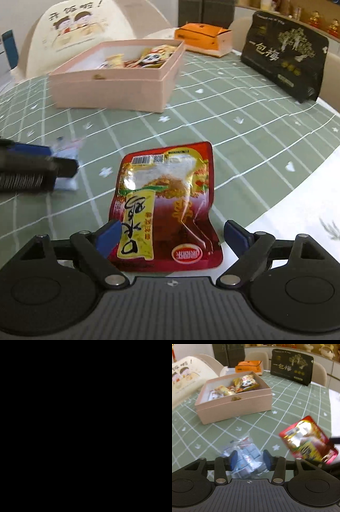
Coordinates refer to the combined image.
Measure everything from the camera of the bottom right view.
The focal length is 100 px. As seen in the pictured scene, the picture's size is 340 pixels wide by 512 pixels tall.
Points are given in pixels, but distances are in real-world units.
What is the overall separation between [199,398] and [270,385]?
0.294m

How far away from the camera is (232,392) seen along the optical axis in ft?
0.947

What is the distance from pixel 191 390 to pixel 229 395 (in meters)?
0.323

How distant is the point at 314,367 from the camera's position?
21.79 inches

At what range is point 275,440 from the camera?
0.678ft

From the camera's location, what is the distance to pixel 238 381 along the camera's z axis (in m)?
0.327

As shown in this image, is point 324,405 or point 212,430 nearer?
point 212,430

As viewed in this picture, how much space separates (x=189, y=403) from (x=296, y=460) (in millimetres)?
440

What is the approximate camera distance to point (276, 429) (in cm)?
22.8

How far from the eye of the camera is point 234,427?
236 mm

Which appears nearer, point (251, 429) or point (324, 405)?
point (251, 429)

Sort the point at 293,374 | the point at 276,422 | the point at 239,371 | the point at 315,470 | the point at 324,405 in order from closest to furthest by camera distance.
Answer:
the point at 315,470, the point at 276,422, the point at 324,405, the point at 293,374, the point at 239,371

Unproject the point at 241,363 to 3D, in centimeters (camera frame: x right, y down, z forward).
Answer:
(-7.7, -36.8, 46.5)

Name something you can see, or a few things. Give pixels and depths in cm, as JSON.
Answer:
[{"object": "counter", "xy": [188, 426], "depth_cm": 24.6}]

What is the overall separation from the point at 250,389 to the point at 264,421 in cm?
13.1

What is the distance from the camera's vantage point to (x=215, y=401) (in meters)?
0.210

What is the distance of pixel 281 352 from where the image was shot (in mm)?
382

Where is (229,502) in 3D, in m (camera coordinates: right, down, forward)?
(-0.014, 0.041, 0.040)
